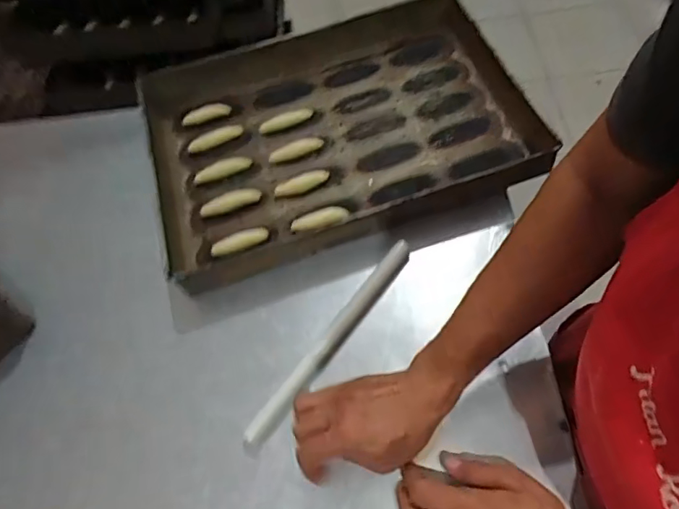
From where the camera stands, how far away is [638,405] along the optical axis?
0.976ft

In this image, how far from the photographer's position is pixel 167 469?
0.552 metres

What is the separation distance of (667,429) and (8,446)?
0.626 metres

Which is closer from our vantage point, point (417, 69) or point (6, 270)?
point (6, 270)

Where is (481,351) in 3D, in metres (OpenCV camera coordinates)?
(0.129, 0.086, 0.452)

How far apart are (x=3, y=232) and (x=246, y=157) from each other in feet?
1.070

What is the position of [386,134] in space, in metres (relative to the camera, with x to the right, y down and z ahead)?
(0.070, -0.175, 0.740)

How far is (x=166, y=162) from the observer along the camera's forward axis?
0.749 m

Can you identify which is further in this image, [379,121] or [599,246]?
[379,121]

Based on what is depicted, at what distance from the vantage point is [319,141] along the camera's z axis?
741mm

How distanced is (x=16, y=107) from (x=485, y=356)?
1.303 meters

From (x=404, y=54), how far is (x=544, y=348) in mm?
513

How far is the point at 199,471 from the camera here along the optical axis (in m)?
0.542

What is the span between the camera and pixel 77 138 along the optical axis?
0.802m

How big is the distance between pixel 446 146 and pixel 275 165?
24.3 cm

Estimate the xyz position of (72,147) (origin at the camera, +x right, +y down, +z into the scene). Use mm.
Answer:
(-390, -159, 795)

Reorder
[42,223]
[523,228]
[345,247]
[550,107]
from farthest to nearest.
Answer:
[550,107] → [42,223] → [345,247] → [523,228]

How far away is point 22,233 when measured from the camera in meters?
0.725

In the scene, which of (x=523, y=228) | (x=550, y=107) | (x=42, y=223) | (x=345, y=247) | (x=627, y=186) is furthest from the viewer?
(x=550, y=107)

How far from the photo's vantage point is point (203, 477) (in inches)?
20.98

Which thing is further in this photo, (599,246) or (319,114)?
(319,114)

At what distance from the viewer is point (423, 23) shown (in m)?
0.805

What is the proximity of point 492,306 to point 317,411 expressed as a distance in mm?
194
